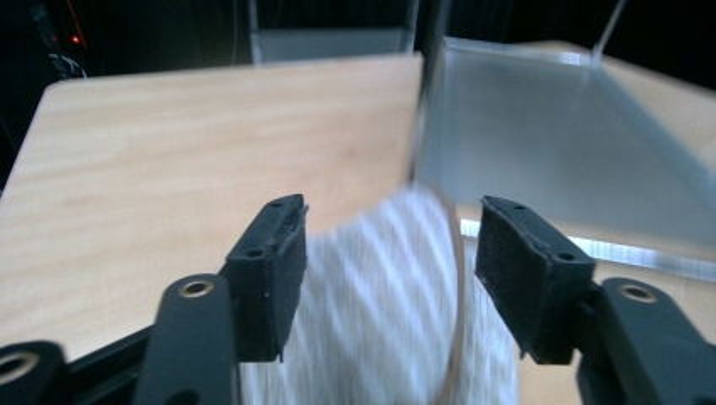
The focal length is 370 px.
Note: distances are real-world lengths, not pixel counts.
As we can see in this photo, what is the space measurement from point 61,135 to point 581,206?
0.432 metres

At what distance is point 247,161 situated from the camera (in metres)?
0.300

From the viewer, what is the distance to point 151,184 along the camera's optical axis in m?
0.266

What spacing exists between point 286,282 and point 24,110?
1381 millimetres

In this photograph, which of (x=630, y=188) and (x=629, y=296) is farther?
(x=630, y=188)

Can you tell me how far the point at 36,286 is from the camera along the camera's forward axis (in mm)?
192

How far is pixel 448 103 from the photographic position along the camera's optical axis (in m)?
0.424

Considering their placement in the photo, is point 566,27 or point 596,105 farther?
point 566,27

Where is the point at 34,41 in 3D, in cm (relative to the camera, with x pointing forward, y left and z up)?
(104.9, 93.3, 46.7)

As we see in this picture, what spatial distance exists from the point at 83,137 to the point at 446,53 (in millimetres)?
505

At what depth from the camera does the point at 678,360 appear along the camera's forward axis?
1.85 inches

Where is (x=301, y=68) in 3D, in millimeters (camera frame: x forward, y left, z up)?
(483, 76, 178)

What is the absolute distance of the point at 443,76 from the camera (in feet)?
1.630

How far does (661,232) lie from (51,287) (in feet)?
1.286

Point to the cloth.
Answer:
(380, 321)

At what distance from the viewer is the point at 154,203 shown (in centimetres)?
25.1

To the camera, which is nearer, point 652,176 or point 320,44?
point 652,176

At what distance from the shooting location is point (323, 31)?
5.719 ft
